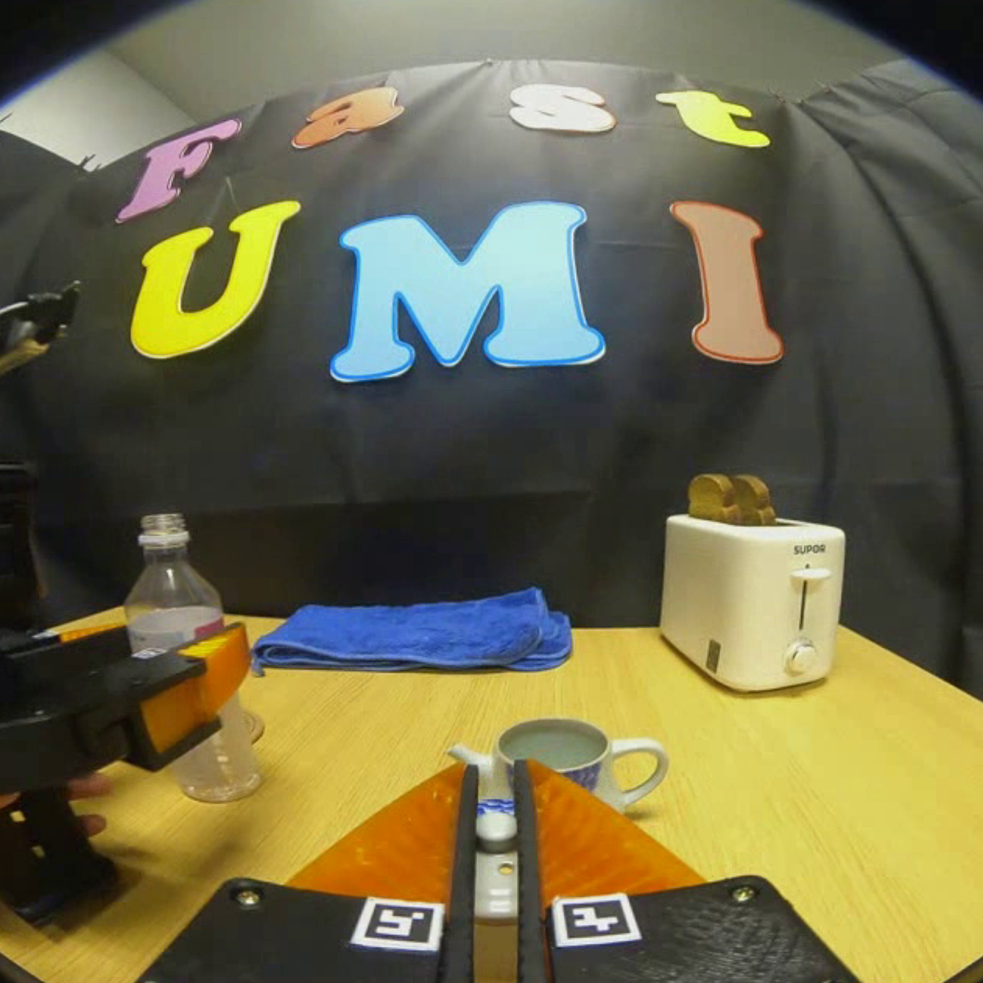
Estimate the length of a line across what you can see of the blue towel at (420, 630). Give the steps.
Physical span ≈ 33.7 cm
Edge pixels: (276, 630), (569, 630)
Span in pixels = 569 - 276 = 293 px
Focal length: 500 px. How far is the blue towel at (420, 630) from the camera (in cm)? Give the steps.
Distance from the camera = focal length · physical span / span in pixels = 500 · 33.7 / 293 = 57.5 cm
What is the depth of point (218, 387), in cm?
58.9
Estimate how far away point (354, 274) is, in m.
0.56
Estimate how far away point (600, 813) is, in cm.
10.8
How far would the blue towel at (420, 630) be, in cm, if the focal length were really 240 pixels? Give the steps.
Distance from the camera = focal length · physical span / span in pixels = 240 · 33.7 / 293 = 27.6 cm
